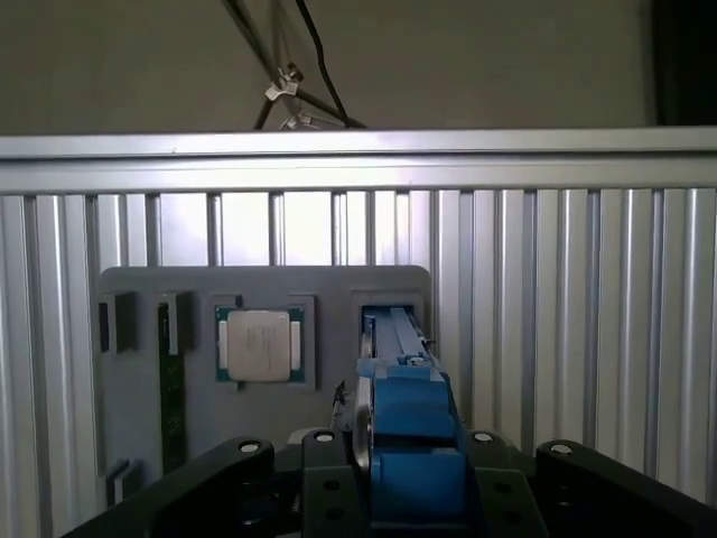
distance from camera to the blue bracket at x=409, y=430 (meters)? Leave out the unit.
0.102
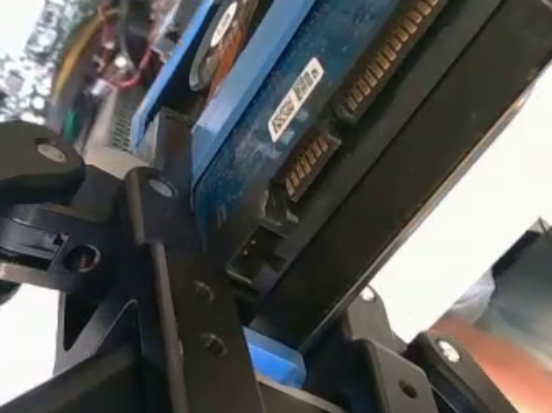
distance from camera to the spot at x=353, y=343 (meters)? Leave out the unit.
0.105
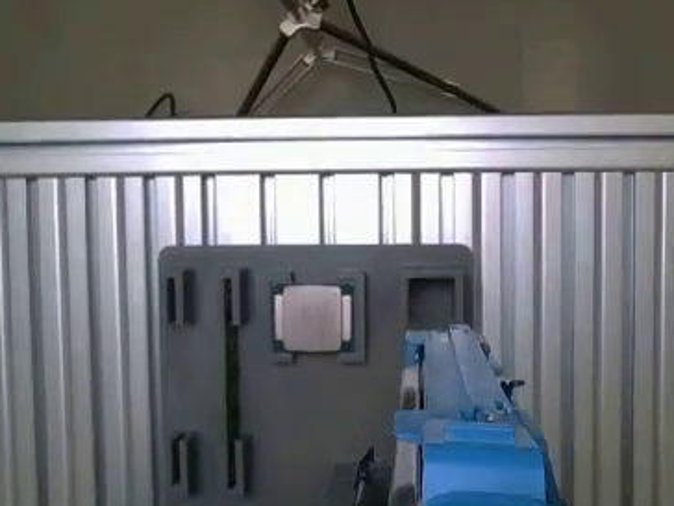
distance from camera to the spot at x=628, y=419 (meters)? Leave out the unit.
0.470
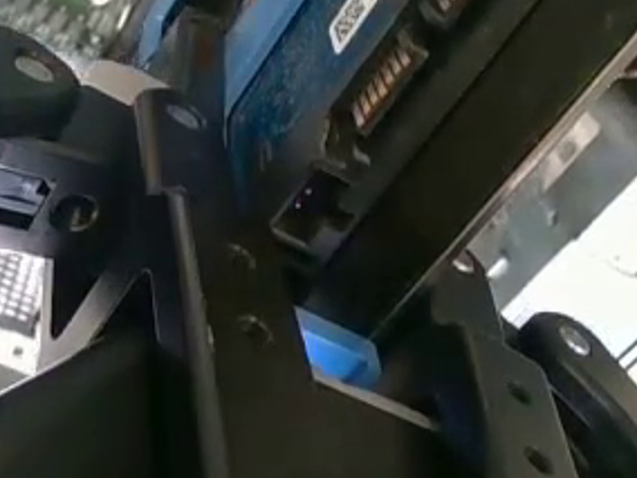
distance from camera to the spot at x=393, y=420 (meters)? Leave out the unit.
0.094
